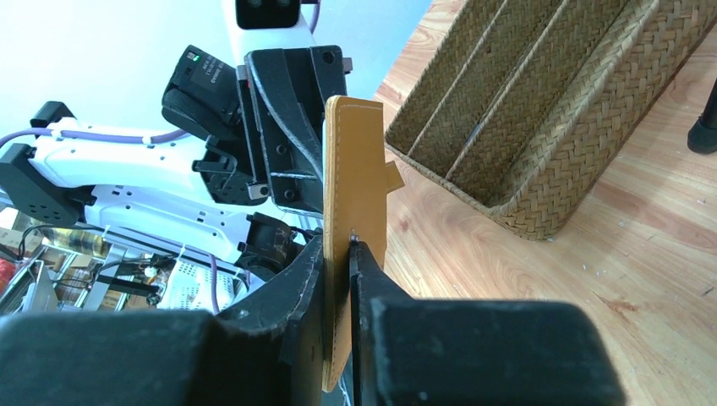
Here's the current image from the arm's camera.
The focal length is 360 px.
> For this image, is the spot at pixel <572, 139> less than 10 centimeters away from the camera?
Nope
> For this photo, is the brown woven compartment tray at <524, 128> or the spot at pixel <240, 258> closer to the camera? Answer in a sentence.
Comparing how far the brown woven compartment tray at <524, 128> and the spot at pixel <240, 258> are from the camera, the nearer is the brown woven compartment tray at <524, 128>.
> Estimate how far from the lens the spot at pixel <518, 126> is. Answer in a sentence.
The range from the camera to the spot at pixel <518, 126> is 34.6 centimeters.
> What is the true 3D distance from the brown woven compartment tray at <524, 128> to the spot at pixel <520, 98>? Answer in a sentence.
The distance of the brown woven compartment tray at <524, 128> from the spot at pixel <520, 98> is about 3.0 centimeters.
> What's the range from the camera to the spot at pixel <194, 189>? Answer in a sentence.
The photo places the spot at pixel <194, 189> at a depth of 37.2 centimeters.
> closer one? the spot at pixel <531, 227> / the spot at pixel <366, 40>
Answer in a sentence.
Comparing the spot at pixel <531, 227> and the spot at pixel <366, 40>, the smaller distance from the camera belongs to the spot at pixel <531, 227>.
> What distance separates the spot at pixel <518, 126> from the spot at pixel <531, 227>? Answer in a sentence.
The spot at pixel <518, 126> and the spot at pixel <531, 227> sit about 11.0 centimeters from each other.
